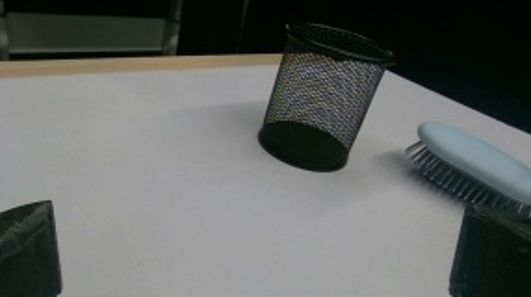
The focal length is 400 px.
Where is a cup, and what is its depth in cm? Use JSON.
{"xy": [335, 62], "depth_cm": 28.8}
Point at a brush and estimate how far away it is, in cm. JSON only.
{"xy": [478, 173], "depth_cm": 33.3}
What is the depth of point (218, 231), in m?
0.252
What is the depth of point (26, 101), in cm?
33.4
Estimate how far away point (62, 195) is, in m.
0.248
